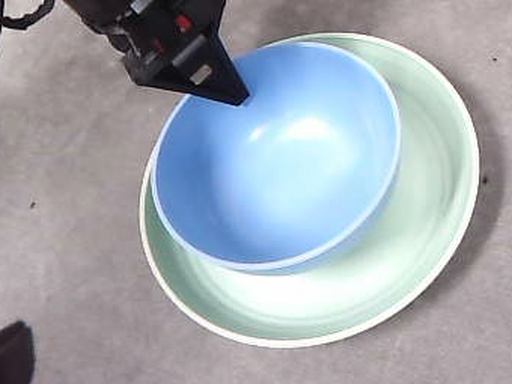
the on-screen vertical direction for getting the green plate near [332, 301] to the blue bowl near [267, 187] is up
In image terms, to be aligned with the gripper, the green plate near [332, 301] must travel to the left.
